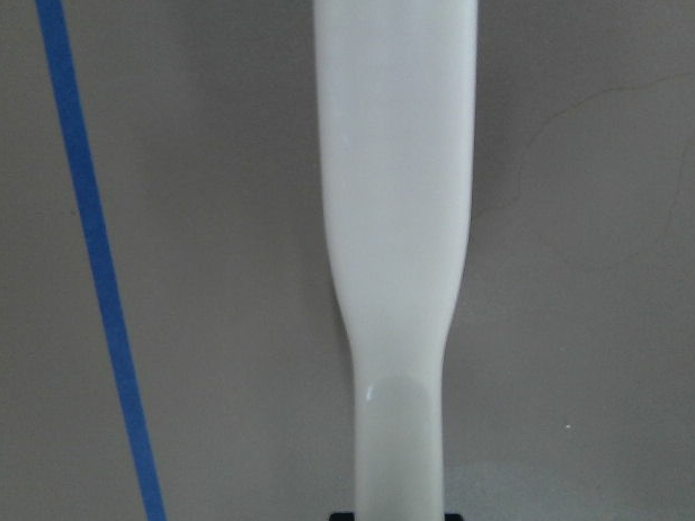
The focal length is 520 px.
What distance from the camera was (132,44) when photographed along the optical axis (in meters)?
0.195

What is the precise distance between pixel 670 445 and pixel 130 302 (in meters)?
0.249

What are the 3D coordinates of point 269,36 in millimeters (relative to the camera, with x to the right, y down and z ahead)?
(-29, -82, 191)

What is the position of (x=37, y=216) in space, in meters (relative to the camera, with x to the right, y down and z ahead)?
(-0.129, -0.018, 0.217)

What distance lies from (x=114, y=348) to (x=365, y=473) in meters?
0.150

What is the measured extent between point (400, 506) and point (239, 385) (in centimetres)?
12.3

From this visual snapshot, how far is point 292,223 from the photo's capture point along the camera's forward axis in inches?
8.35

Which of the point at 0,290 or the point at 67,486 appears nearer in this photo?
the point at 0,290

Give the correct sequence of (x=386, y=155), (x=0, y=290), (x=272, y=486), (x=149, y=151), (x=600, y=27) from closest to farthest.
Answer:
1. (x=386, y=155)
2. (x=600, y=27)
3. (x=149, y=151)
4. (x=0, y=290)
5. (x=272, y=486)

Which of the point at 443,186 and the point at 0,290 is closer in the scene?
the point at 443,186

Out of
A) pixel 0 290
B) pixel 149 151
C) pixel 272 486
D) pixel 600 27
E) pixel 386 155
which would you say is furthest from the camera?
pixel 272 486

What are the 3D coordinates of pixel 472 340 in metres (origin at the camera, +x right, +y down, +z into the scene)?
(0.054, 0.034, 0.223)

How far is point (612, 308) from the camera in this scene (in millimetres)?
216

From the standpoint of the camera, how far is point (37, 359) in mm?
237

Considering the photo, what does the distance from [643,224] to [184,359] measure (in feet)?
0.659

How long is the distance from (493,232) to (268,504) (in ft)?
0.555

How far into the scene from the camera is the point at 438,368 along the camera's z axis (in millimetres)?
135

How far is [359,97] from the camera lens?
4.66 inches

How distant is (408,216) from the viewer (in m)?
0.121

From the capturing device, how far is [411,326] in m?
0.126

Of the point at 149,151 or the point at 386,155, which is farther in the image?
the point at 149,151

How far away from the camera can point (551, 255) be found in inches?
8.27

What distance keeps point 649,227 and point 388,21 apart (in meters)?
0.148
